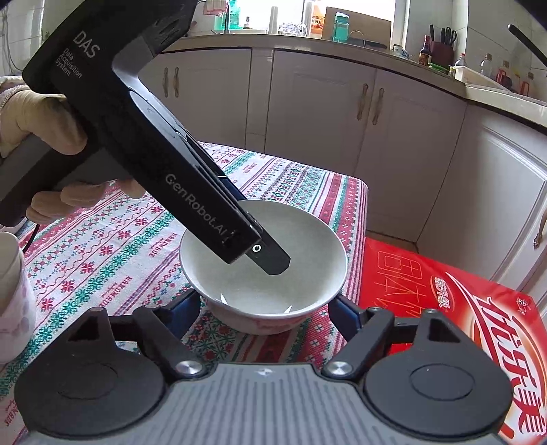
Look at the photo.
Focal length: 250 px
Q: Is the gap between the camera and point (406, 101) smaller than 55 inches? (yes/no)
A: Yes.
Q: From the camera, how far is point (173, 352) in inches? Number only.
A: 2.4
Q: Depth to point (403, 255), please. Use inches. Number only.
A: 10.7
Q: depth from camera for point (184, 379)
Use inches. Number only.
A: 2.1
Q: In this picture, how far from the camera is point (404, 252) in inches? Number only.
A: 11.0
